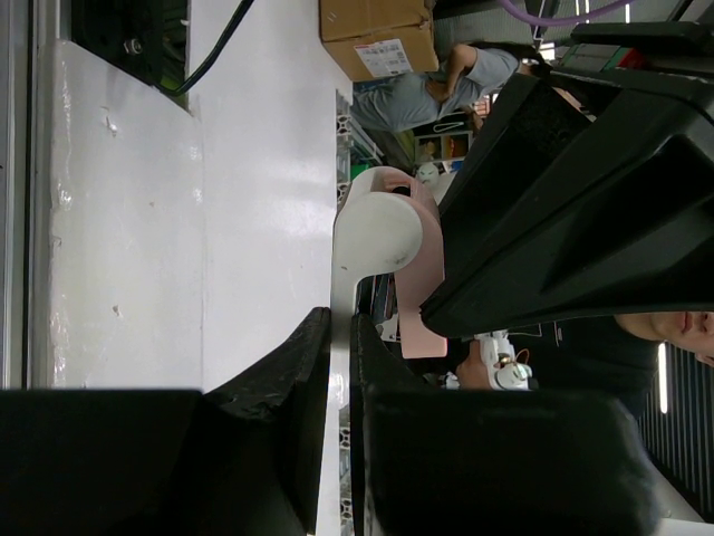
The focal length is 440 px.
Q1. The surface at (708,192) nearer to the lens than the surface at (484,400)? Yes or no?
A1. No.

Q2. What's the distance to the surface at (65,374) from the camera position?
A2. About 0.265 m.

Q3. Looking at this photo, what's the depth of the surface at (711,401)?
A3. About 2.995 m.

